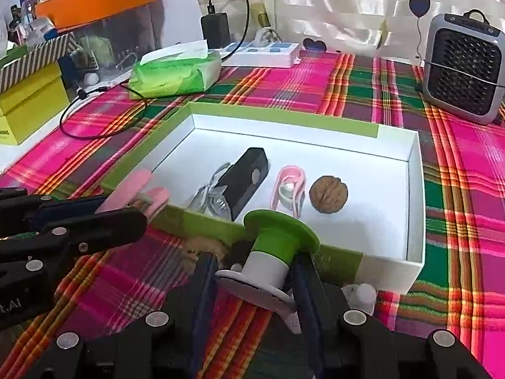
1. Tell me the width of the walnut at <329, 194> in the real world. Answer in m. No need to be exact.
around 0.03 m
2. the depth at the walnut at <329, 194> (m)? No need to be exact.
around 0.22 m
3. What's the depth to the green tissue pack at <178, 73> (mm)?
around 421 mm
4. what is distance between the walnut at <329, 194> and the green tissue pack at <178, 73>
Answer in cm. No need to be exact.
around 32 cm
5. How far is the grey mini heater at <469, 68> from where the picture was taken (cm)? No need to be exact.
around 28 cm
